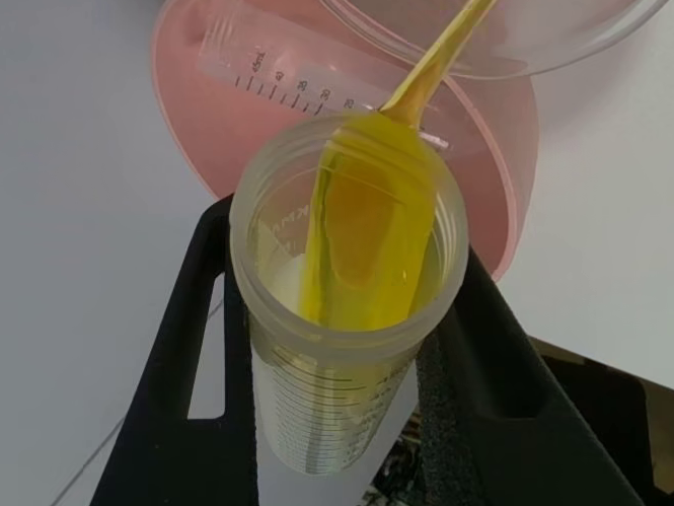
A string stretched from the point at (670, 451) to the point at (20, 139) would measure 173 centimetres.
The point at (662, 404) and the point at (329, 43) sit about 154 centimetres from each other.
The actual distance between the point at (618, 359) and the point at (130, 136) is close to 28 centimetres.
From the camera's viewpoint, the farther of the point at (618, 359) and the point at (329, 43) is the point at (618, 359).
